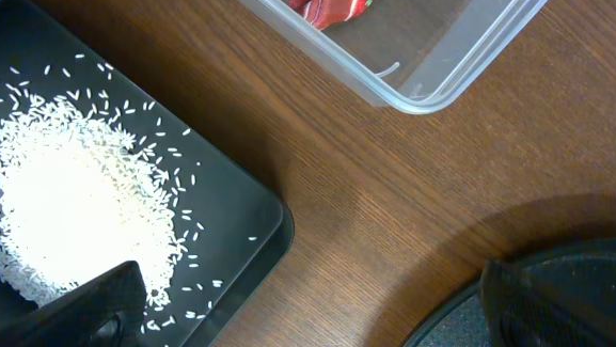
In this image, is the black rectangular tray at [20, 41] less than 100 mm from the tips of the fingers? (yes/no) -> no
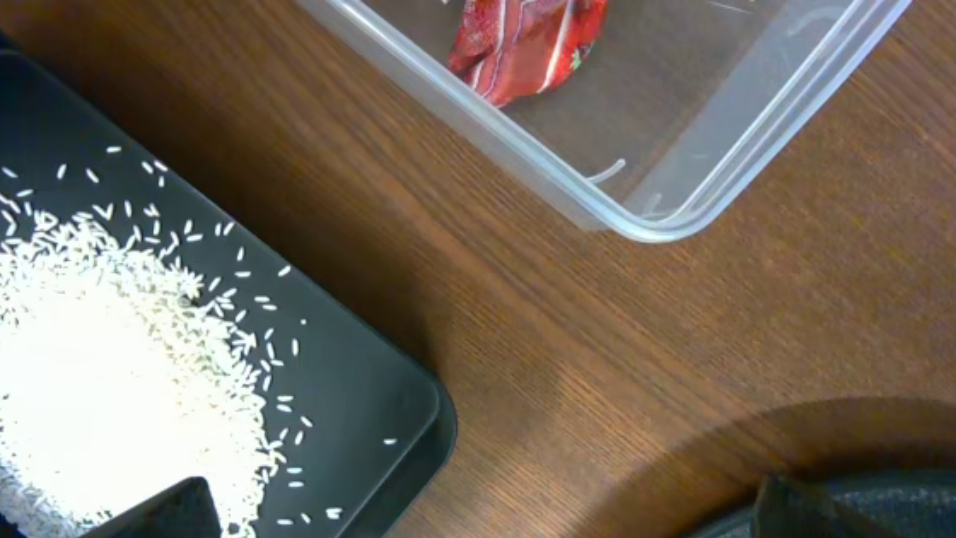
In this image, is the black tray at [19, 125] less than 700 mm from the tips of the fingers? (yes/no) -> yes
